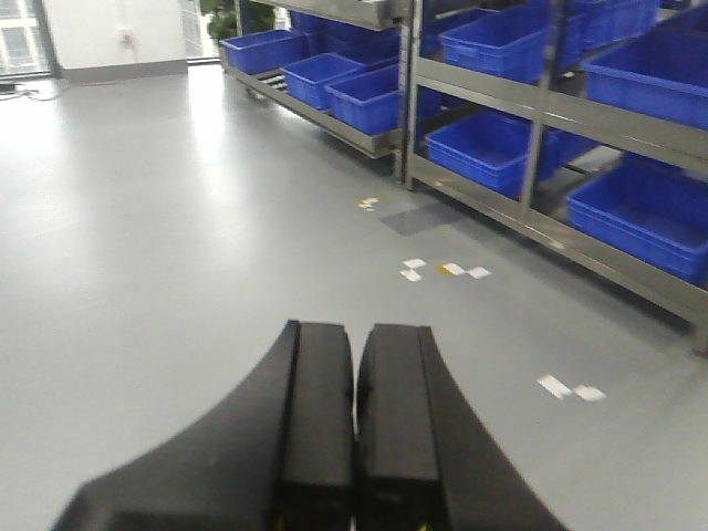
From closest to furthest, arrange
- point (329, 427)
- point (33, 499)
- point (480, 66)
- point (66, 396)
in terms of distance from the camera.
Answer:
point (329, 427)
point (33, 499)
point (66, 396)
point (480, 66)

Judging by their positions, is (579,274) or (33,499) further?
(579,274)

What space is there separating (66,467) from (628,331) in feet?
4.886

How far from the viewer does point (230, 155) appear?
276.6 centimetres

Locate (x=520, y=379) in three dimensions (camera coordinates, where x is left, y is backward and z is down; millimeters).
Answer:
(-463, -1411, 359)

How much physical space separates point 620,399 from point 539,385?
0.613 ft

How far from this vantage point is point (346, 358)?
110 mm

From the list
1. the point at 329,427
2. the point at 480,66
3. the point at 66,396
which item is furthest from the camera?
the point at 480,66

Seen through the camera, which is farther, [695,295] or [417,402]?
[695,295]

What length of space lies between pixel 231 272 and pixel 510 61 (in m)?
1.130

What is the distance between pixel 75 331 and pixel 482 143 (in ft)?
5.650

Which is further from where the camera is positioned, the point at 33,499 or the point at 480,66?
the point at 480,66

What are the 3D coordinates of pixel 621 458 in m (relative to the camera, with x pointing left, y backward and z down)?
(-0.613, -1.203, 0.477)

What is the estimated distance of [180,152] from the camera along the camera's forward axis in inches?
110.23

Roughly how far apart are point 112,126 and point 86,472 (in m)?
2.335

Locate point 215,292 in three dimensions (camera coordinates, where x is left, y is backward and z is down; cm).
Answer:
(40.3, -177.7, 17.1)

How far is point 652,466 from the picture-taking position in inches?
46.49

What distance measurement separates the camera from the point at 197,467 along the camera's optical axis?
0.232ft

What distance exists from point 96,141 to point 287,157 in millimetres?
1085

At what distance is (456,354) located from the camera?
1.546 m

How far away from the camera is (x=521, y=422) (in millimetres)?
1300

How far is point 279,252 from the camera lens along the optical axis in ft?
6.530

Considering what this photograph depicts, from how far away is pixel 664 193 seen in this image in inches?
69.43
